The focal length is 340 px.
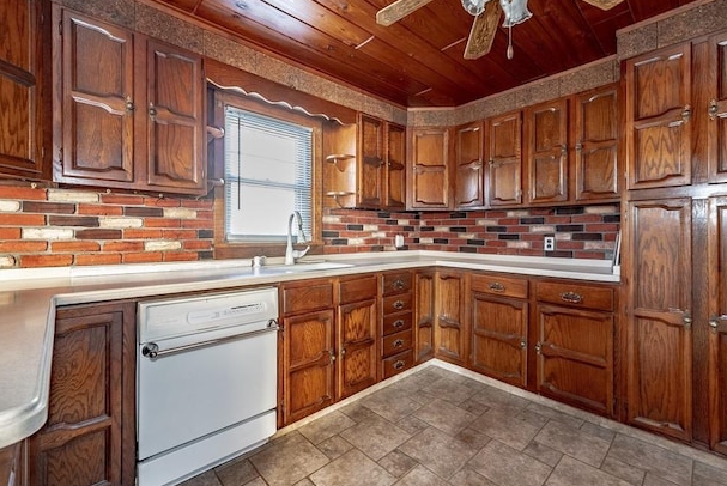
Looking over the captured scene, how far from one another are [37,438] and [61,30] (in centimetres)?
171

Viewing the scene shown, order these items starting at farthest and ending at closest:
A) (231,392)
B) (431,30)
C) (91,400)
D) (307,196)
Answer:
1. (307,196)
2. (431,30)
3. (231,392)
4. (91,400)

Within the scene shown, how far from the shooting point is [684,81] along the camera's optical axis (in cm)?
181

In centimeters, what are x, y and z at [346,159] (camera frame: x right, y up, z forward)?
(-14, 71, 285)

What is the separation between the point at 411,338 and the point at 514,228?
1.35m

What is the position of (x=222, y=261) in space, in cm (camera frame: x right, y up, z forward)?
(-94, -12, 222)

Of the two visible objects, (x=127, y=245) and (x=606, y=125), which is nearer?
(x=127, y=245)

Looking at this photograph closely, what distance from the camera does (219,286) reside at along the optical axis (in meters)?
1.68

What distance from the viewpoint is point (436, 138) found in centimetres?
320

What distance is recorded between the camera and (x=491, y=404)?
2.37 meters

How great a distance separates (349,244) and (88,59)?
209 centimetres

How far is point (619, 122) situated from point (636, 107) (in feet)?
0.37

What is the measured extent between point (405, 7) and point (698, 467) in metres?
2.63

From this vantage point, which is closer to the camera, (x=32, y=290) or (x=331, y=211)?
(x=32, y=290)

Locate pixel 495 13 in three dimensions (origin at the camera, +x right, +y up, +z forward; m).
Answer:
(0.57, 0.99, 1.46)

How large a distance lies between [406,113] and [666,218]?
7.15ft

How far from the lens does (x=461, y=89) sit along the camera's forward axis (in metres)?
2.87

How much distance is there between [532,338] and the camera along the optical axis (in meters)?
2.37

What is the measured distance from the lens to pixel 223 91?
224cm

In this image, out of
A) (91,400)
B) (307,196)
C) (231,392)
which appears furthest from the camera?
(307,196)

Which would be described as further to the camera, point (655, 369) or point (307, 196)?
point (307, 196)

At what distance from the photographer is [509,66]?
249 centimetres

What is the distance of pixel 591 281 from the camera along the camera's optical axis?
211cm
